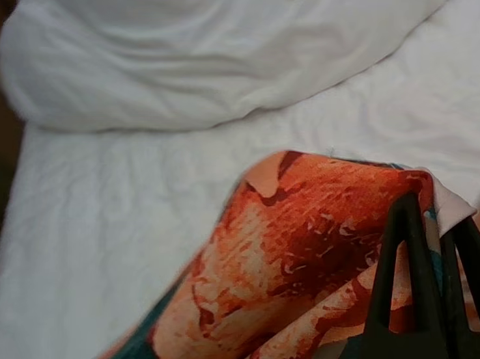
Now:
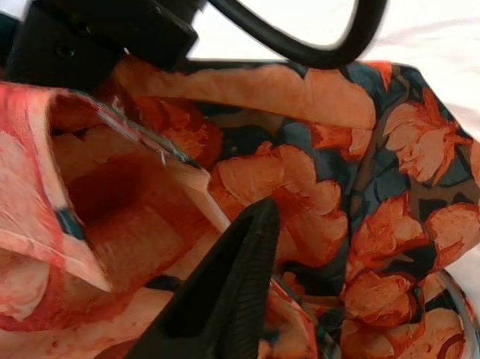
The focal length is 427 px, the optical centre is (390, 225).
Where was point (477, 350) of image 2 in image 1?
out of view
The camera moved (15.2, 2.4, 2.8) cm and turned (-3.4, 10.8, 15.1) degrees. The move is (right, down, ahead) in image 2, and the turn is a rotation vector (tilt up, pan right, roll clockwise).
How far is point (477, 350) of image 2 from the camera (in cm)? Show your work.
In image 1: out of view, so can't triangulate
Estimated depth: about 36.8 cm
